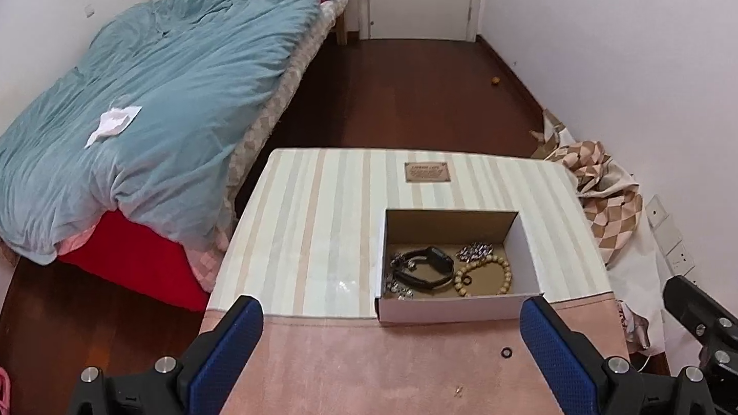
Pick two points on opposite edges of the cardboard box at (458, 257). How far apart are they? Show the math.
Physical size: about 13.6 cm
Opposite edges: (458, 210), (458, 322)
Size in the image = 322 - 210 = 112 px
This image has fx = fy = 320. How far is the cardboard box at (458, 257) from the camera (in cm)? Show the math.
Depth = focal length * physical size / size in the image = 320 * 13.6 / 112 = 38.9 cm
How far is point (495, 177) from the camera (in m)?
0.523
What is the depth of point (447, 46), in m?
2.158
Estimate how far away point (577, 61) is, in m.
1.042
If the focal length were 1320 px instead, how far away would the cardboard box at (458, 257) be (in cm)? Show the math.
Depth = focal length * physical size / size in the image = 1320 * 13.6 / 112 = 160.3 cm
